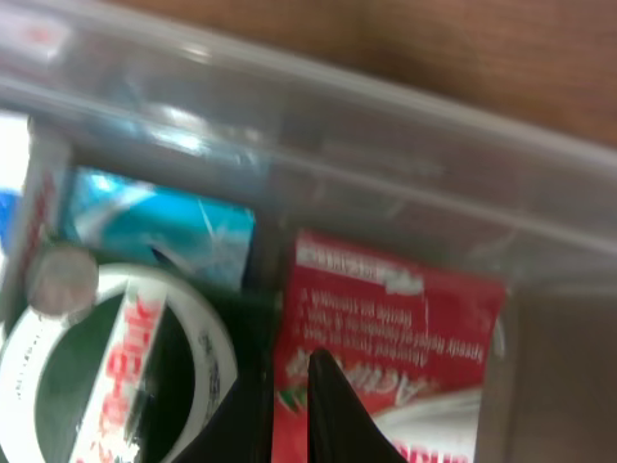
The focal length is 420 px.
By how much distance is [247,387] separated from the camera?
2.89 inches

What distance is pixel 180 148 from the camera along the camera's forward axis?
16.6 centimetres

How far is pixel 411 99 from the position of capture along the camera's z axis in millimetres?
186

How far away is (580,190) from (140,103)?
0.197 meters

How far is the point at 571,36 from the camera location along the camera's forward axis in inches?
8.14

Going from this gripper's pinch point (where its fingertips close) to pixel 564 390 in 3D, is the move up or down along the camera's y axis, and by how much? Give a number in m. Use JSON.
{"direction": "down", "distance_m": 0.033}

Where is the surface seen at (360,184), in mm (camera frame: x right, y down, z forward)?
(22, -20, 176)

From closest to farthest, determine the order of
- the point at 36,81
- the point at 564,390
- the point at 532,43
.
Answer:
1. the point at 36,81
2. the point at 564,390
3. the point at 532,43

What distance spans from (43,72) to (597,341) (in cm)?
26.1

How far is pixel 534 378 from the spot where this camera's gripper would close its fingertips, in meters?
0.133

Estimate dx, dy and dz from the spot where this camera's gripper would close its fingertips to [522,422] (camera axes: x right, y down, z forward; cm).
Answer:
(9.2, 4.4, 8.0)

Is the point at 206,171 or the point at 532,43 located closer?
the point at 206,171

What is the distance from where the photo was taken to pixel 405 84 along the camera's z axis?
0.615 feet

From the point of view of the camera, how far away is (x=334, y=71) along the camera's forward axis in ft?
0.599

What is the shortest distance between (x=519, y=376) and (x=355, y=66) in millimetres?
150

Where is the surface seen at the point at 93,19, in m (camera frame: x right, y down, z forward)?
(-0.089, -0.088, 0.168)

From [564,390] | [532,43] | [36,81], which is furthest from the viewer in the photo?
[532,43]

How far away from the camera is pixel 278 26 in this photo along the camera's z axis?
0.596ft

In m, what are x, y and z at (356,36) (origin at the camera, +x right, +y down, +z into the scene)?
(0.021, -0.087, 0.187)

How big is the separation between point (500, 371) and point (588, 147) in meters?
0.111

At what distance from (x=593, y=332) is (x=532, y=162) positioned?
0.261 feet

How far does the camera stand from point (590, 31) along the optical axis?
0.686 feet

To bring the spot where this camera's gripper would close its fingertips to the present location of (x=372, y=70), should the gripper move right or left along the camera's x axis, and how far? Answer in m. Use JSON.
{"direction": "right", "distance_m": 0.032}

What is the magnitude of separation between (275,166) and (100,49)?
8.6 centimetres

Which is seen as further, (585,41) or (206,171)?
(585,41)

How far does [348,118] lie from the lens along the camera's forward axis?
18.1 centimetres
